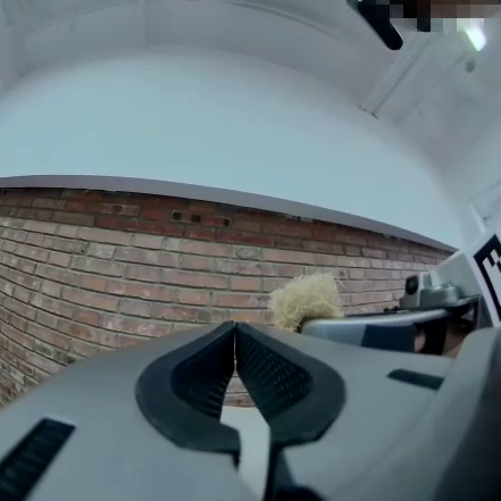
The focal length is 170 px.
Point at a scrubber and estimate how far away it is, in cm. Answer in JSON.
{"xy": [305, 299], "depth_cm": 11.1}
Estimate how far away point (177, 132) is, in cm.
61.8
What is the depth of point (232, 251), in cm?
63.8
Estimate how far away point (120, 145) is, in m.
0.546
